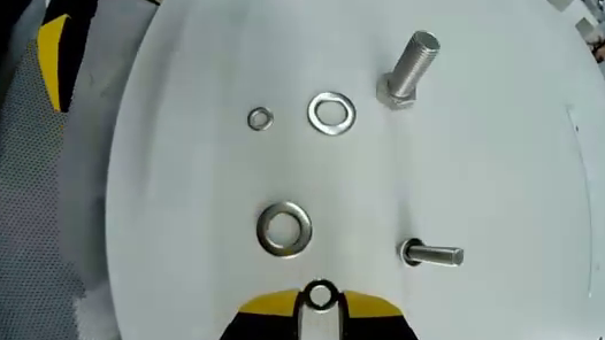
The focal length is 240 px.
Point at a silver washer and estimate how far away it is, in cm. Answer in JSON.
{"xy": [327, 97], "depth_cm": 17.2}
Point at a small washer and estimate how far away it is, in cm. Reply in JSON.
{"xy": [260, 111], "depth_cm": 17.0}
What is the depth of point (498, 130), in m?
0.17
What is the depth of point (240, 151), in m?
0.16
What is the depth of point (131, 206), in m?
0.15
